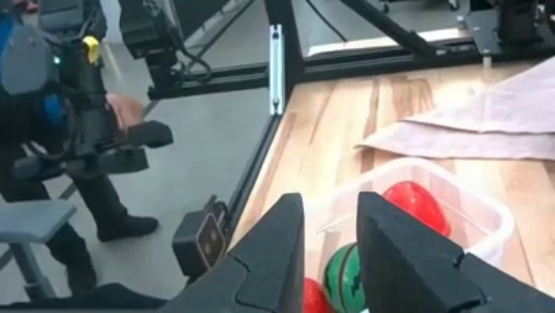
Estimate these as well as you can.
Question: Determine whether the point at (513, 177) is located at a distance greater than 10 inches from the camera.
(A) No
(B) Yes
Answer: B

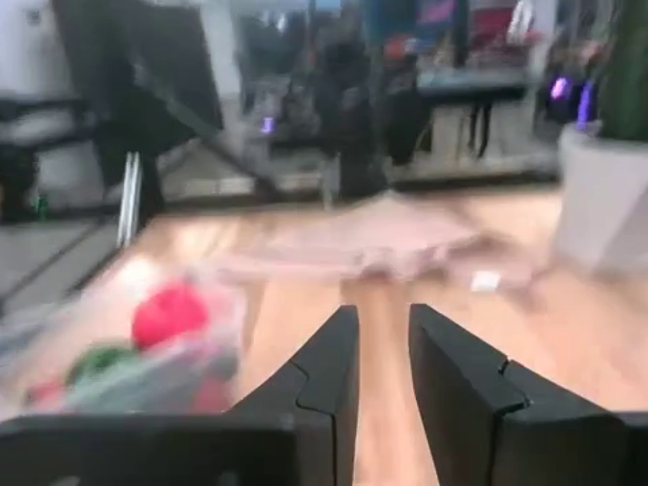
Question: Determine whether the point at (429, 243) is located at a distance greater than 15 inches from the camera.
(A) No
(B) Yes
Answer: B

